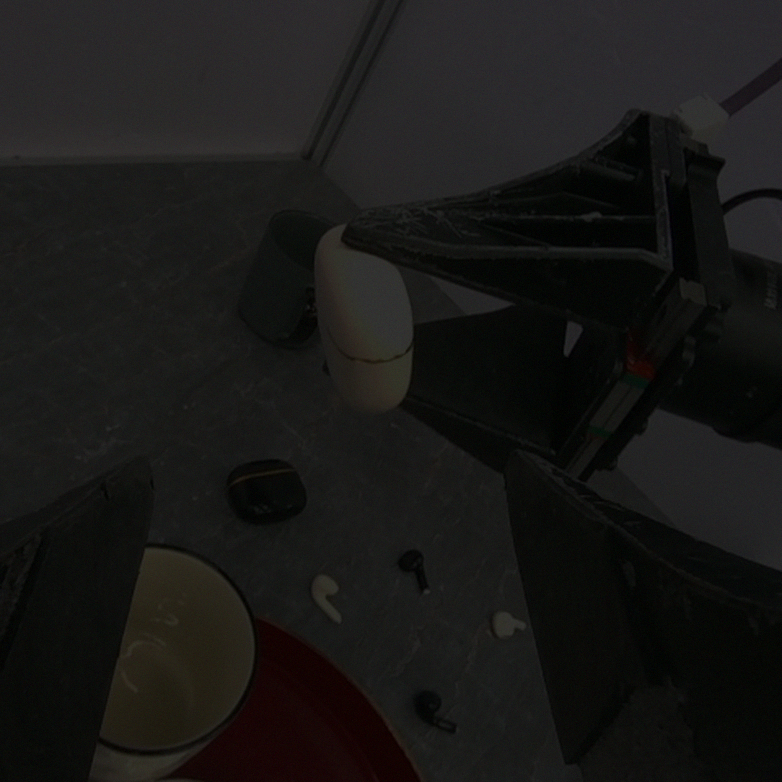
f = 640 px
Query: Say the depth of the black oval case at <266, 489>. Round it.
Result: roughly 42 centimeters
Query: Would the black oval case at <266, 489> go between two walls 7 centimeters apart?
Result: yes
